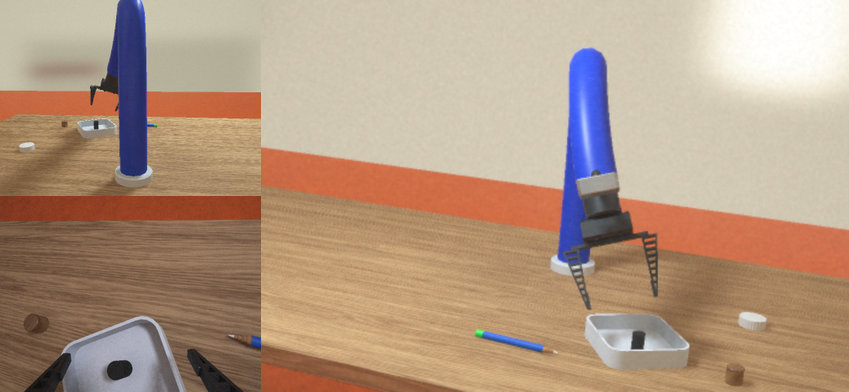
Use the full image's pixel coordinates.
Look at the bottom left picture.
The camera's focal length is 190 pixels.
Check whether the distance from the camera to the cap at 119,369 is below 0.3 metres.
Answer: Yes.
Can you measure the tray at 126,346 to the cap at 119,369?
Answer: 0.039 metres.
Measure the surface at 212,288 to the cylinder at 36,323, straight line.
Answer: 0.228 metres.
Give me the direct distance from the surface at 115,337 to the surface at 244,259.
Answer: 0.178 metres.
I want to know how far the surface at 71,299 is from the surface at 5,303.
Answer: 0.123 metres.
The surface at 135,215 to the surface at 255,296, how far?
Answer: 0.959 metres.
